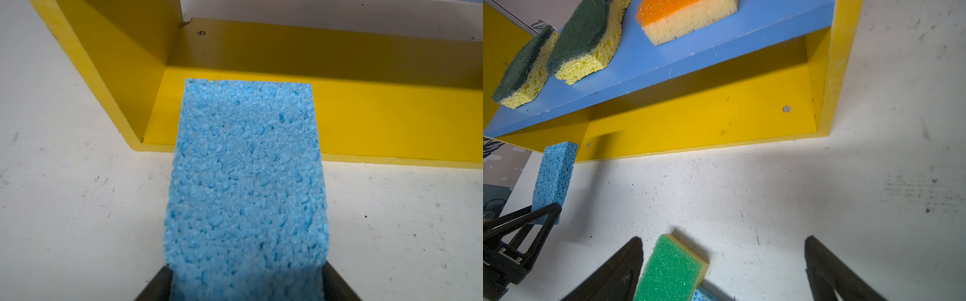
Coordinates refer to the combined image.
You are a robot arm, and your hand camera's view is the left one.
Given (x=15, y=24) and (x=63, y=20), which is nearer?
(x=63, y=20)

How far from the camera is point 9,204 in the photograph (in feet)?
0.528

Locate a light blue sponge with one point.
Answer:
(245, 179)

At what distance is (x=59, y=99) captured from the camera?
0.216 metres

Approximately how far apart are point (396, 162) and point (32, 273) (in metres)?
0.301

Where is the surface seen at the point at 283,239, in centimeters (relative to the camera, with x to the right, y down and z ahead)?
(1.8, 3.5, 8.6)

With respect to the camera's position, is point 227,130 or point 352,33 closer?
point 227,130

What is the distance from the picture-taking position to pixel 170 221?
0.089 meters

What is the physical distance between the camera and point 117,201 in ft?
0.546

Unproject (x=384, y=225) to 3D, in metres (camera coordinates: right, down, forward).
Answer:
(0.118, 0.058, 0.167)

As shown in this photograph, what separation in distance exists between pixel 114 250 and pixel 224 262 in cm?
11.1

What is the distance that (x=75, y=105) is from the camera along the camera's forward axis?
0.701 ft

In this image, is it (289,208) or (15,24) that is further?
(15,24)

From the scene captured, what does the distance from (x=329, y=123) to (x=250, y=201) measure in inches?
5.85

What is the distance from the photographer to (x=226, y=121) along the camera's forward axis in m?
0.107

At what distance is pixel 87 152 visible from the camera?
0.614 ft

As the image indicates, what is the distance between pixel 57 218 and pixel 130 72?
11.8cm

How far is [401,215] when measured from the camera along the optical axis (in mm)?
172
